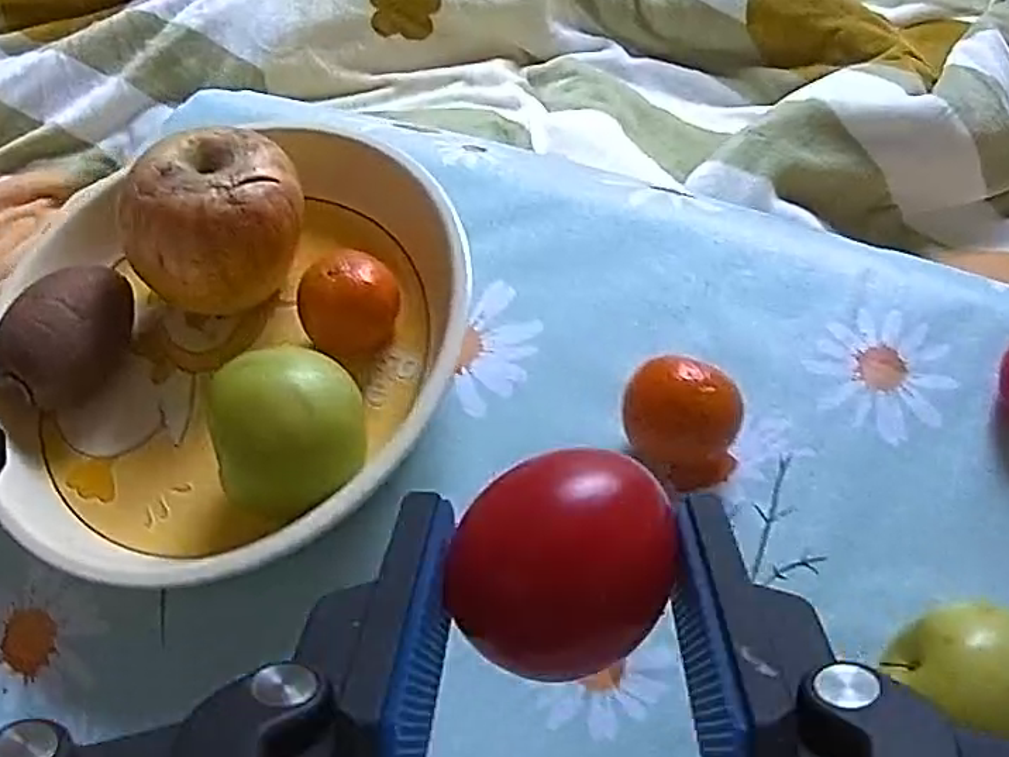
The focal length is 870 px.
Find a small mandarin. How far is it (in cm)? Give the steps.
Position in the image: (350, 303)
Opposite edges: (302, 275), (395, 335)
Size in the image = √((395 - 302)² + (335 - 275)²) = 111 px
True size ≈ 3.9 cm
Distance from the camera = focal length · true size / size in the image = 870 · 3.9 / 111 = 30.6 cm
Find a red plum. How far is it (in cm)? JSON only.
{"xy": [561, 564], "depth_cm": 10.4}
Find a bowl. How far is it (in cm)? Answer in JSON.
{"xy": [444, 226], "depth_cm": 30.2}
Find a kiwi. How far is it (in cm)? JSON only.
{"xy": [64, 334], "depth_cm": 28.1}
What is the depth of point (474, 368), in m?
0.308
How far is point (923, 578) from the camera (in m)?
0.244
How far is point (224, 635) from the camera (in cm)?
25.2
